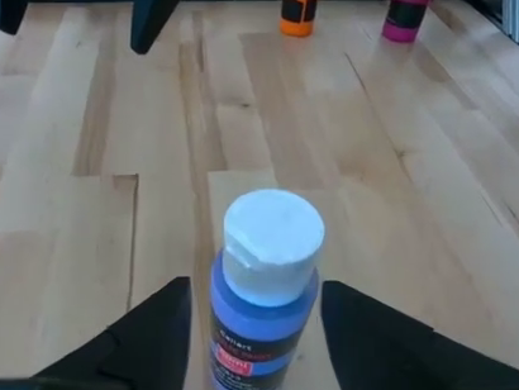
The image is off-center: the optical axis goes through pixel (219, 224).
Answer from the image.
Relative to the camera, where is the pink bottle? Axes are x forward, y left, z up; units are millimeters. [387, -174, 192]
